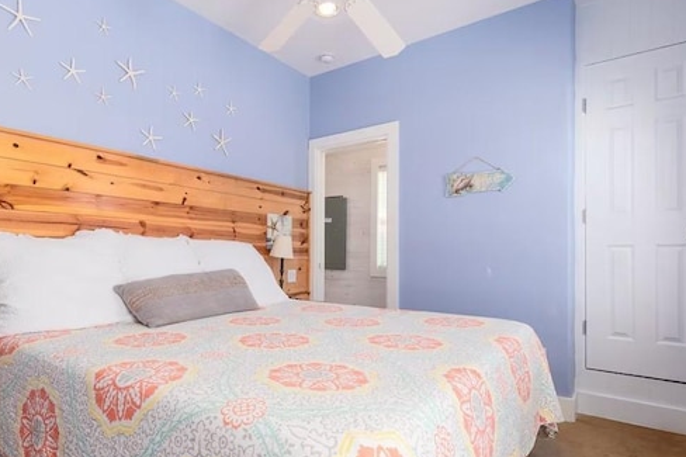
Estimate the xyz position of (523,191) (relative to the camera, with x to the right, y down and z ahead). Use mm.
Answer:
(1163, -232, 2818)

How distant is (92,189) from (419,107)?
233cm

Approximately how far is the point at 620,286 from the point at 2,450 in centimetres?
320

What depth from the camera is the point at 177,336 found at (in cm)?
148

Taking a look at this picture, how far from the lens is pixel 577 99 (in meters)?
2.83

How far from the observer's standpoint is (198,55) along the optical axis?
281cm

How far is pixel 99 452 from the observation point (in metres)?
1.00

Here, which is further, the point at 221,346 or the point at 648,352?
the point at 648,352

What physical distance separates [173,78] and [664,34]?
2.96 meters

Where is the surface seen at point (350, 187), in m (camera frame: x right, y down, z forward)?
(0.07, -0.48, 5.03)

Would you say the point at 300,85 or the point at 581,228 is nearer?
the point at 581,228

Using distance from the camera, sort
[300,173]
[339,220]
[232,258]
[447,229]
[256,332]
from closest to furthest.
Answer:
[256,332]
[232,258]
[447,229]
[300,173]
[339,220]

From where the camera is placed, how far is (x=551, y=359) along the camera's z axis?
268 centimetres

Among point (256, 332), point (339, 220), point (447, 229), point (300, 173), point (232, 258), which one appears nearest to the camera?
point (256, 332)

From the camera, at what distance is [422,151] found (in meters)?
3.22

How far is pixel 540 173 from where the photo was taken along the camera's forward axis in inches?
109

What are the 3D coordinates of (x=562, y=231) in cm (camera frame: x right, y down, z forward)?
(135, 2, 268)

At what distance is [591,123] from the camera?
2.81 m

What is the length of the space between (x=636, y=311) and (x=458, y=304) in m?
1.01

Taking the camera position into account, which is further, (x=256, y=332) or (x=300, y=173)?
(x=300, y=173)

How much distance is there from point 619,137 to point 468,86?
0.98 metres

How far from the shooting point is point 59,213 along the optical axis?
6.57ft

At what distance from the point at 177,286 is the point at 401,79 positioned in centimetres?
238
